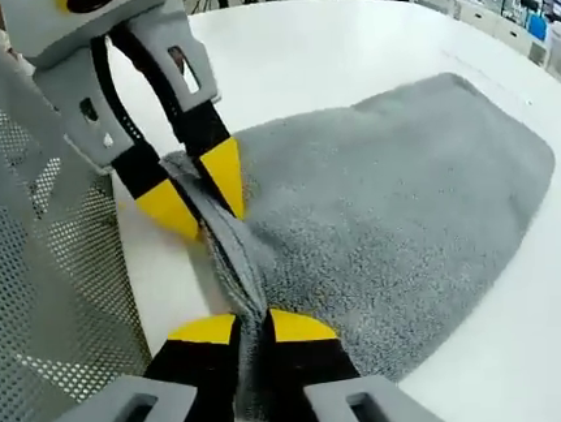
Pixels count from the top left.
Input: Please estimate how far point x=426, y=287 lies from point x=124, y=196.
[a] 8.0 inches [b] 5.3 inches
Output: a
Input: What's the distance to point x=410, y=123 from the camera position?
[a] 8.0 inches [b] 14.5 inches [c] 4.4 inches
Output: a
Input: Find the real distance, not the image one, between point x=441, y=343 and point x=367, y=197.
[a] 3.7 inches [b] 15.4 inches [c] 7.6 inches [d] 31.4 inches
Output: a
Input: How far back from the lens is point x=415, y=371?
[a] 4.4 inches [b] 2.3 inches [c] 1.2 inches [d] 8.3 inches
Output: a
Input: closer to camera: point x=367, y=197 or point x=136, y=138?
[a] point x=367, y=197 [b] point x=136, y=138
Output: b
